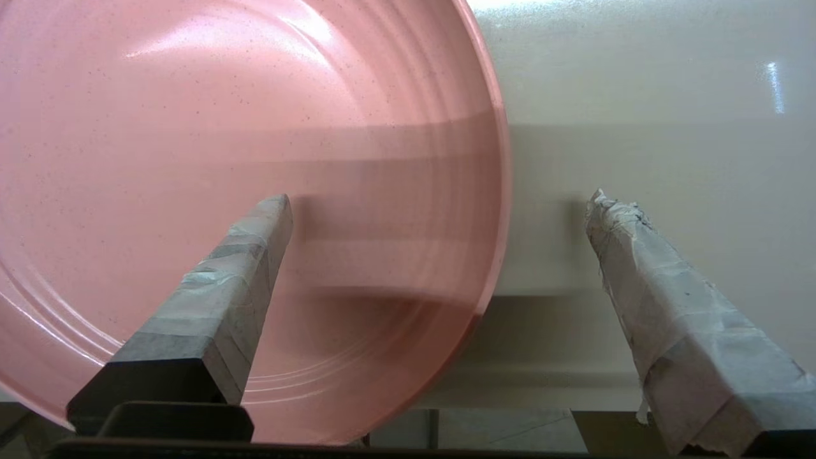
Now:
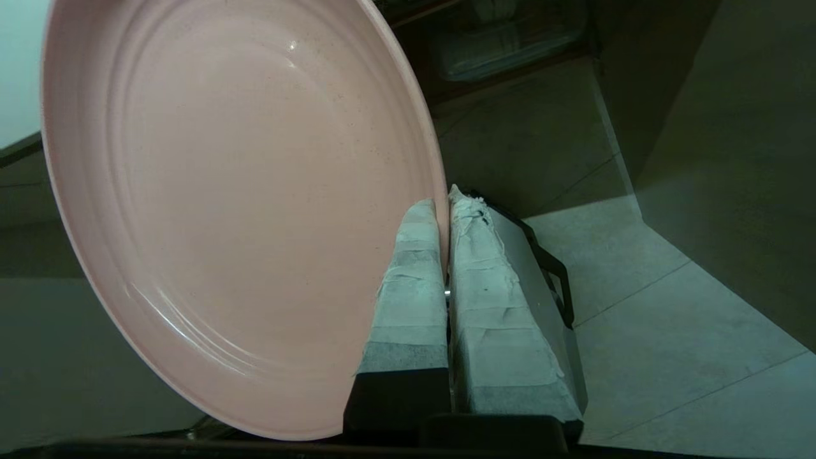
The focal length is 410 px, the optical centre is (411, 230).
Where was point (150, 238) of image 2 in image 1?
out of view
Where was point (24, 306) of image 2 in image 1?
out of view
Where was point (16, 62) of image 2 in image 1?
out of view
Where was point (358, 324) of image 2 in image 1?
out of view
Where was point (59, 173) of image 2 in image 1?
out of view
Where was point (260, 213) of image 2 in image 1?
out of view
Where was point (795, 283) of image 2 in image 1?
out of view
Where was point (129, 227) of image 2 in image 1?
out of view
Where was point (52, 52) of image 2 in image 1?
out of view
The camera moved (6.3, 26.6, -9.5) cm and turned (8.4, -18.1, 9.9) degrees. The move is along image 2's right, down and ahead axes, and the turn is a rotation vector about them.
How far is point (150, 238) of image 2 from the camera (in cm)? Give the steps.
Same point in image 1: out of view, so can't triangulate
Depth ≈ 19.8 cm
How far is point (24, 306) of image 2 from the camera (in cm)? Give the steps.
Same point in image 1: out of view, so can't triangulate
Depth ≈ 87.4 cm
